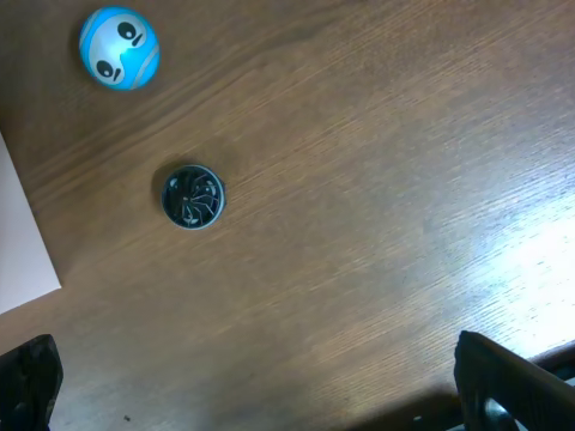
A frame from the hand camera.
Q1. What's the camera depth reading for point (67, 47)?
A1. 325 millimeters

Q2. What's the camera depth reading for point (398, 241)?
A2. 326 millimeters

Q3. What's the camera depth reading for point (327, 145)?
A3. 321 millimeters

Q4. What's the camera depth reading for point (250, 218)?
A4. 331 millimeters

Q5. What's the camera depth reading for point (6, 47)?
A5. 329 millimeters

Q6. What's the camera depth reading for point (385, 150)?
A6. 319 millimeters

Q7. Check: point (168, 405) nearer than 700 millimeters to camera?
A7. yep

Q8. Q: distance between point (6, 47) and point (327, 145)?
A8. 306 millimeters

